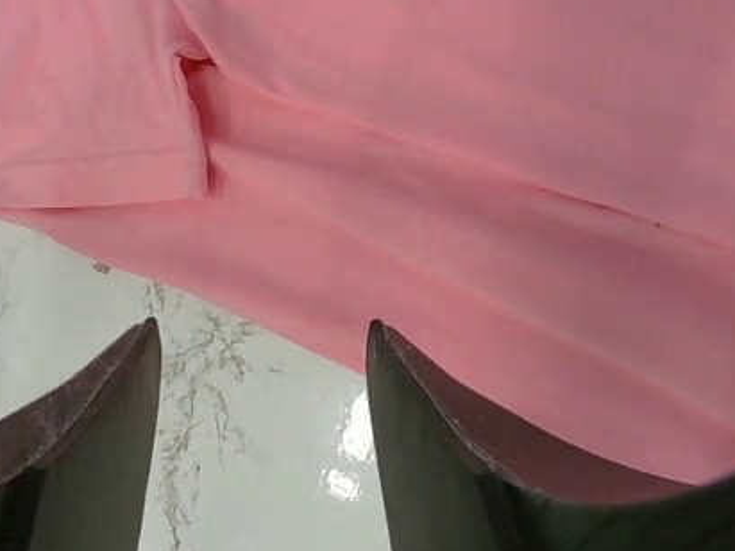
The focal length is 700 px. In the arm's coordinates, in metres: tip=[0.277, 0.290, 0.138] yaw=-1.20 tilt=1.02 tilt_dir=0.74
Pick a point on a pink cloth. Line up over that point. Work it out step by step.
Pink cloth: pixel (490, 86)
Spot straight below the gripper: (435, 316)
Error right in the picture ≈ 0.023 m
Error up in the picture ≈ 0.081 m
Picture right, in the arm's axes = (cos(yaw), sin(yaw)) = (cos(-1.20), sin(-1.20)) = (0.362, -0.932)
Picture up, in the arm's axes = (-sin(yaw), cos(yaw)) = (0.932, 0.362)
Move = error right * picture right + error up * picture up = 0.023 * (0.362, -0.932) + 0.081 * (0.932, 0.362) = (0.084, 0.008) m
Target = tip + move = (0.277, 0.290) + (0.084, 0.008) = (0.361, 0.298) m
Length of the move = sqrt(0.084^2 + 0.008^2) = 0.084 m
Already lined up (within 0.02 m)? 0.084 >= 0.02, so no
